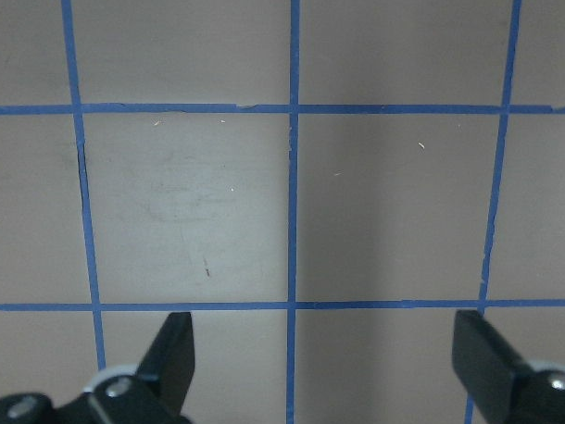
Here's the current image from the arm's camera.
> Work out how far the spot at (193, 147) is from the spot at (231, 381). Measure in metres. A rough figure will do.
0.30 m.
> For this image, determine the depth of the spot at (156, 176). Measure in metres. A rough figure will do.
0.50 m.
> How far do you reckon the spot at (156, 176) is from the spot at (176, 116) in metres? A rough figure will do.
0.07 m.
> Judging from the image, how far is the spot at (307, 125) from the spot at (375, 268) in metres? A rough figure will do.
0.19 m.
> How far is the spot at (533, 293) from where the picture was taken in metres? A rough figure will do.
0.54 m.
> Estimate the distance from the camera to the spot at (231, 381). Measure in metres. A rough figure will do.
0.56 m.
